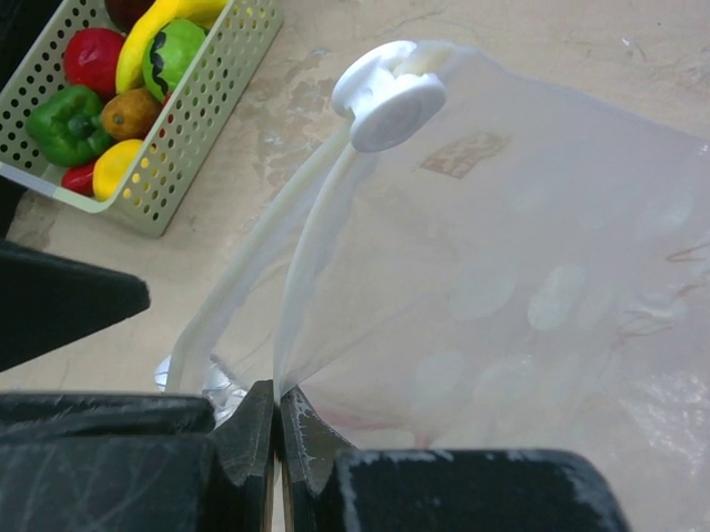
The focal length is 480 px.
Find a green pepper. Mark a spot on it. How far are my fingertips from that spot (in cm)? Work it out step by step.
Where the fingertips would meet: pixel (277, 391), depth ≈ 14.6 cm
Green pepper: pixel (69, 133), depth ≈ 45.8 cm
Forward = object depth - fingertip depth = 45.8 - 14.6 = 31.2 cm
Right of the fingertips ≈ -20.4 cm
Down from the fingertips ≈ -16.9 cm
Total distance = √(forward² + right² + down²) = √(31.2² + (-20.4)² + (-16.9)²) = 40.9 cm
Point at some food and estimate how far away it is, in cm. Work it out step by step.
Location: (91, 54)
Edges: (87, 85), (98, 28)
Size in pixels = √((98 - 87)² + (85 - 28)²) = 58 px
Real size ≈ 6.0 cm
Distance from the camera = focal length × real size / size in pixels = 480 × 6.0 / 58 = 49.7 cm
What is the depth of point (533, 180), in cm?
35.9
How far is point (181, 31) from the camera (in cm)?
42.6
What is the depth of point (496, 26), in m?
0.420
